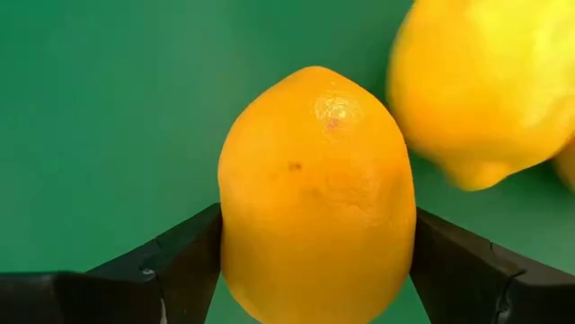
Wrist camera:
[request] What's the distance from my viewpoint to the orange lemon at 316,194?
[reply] 0.077 meters.
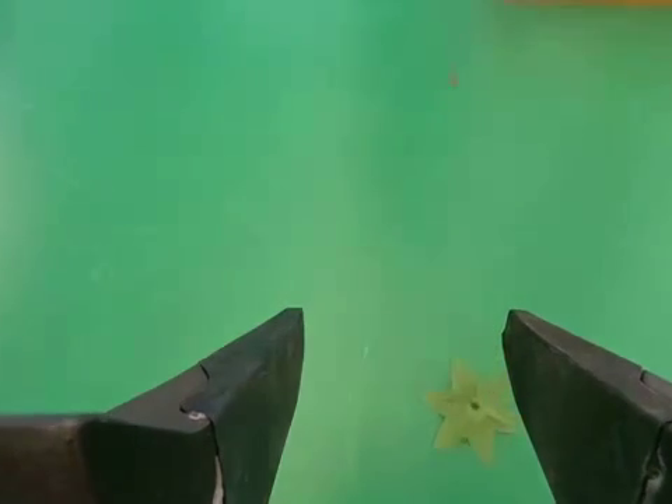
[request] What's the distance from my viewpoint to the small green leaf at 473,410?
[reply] 0.200 meters.
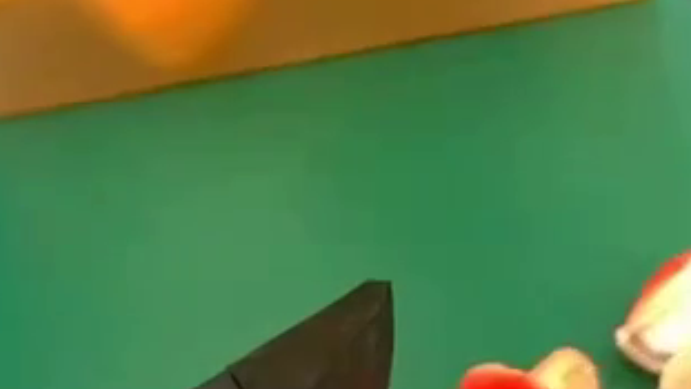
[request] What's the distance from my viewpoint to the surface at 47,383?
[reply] 0.170 meters.
